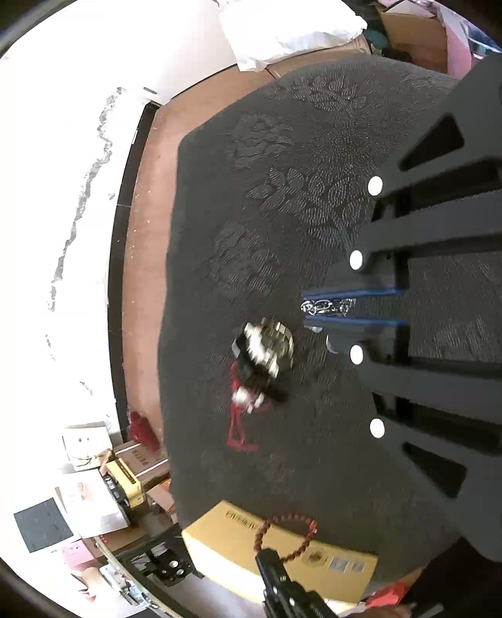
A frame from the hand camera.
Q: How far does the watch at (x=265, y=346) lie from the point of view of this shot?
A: 0.214 meters
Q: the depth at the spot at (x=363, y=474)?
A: 0.198 meters
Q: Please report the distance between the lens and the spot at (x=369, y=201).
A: 0.186 meters
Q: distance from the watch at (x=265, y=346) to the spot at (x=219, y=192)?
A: 0.207 meters
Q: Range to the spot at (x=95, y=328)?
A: 1.231 meters
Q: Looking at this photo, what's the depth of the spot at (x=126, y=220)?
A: 1.260 meters
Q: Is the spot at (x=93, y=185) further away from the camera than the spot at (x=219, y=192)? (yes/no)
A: Yes
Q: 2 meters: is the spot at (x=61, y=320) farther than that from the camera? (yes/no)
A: No
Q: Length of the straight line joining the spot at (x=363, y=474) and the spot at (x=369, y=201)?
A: 0.289 meters
